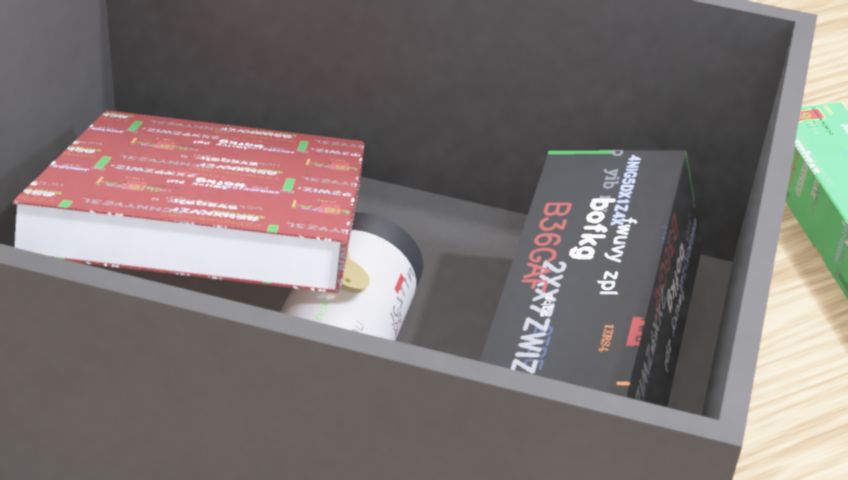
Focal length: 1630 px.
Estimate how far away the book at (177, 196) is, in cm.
74.9
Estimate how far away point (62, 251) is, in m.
0.716
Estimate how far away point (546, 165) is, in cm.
85.8
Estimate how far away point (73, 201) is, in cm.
72.0
